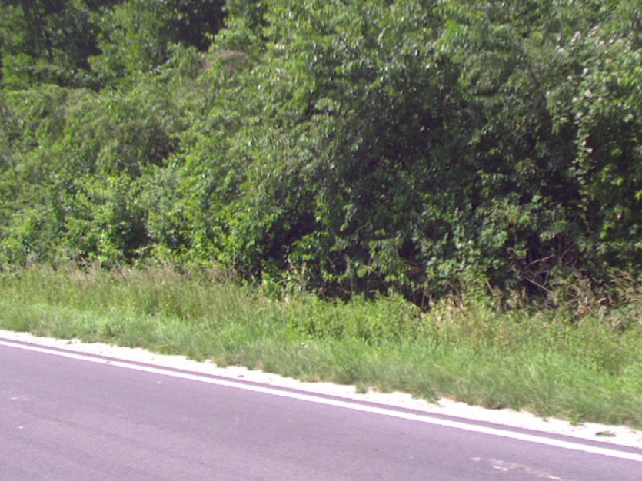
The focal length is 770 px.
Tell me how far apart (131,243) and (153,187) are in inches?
55.4

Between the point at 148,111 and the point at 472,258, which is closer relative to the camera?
the point at 472,258

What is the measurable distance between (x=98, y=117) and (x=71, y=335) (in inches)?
369

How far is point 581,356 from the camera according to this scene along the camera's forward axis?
8149 mm

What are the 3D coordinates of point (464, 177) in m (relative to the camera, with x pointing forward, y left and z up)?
(12.37, -2.29, 0.97)

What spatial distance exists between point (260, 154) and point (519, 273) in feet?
21.2

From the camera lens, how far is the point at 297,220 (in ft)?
47.8

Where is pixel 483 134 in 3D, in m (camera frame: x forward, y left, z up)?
(11.53, -2.43, 1.54)

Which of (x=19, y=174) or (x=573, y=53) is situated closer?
(x=573, y=53)

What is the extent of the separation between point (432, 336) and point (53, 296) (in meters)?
8.04

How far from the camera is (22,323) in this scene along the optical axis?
38.1 feet

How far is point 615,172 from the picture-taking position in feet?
35.1

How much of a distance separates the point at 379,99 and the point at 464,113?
4.86ft

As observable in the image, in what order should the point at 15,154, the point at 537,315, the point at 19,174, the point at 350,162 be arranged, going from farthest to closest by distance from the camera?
the point at 15,154 > the point at 19,174 > the point at 350,162 > the point at 537,315

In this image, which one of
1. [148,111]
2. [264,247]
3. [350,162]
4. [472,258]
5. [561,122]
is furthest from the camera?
[148,111]

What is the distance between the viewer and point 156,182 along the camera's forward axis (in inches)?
673

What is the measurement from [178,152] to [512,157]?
33.1 feet

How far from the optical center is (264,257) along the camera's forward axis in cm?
1440

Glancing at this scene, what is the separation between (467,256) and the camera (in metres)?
11.7

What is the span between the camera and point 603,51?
37.9 feet

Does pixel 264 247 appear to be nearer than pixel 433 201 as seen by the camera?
No

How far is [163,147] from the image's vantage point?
1900 centimetres

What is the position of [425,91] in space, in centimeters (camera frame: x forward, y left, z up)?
(1160, -157, 219)
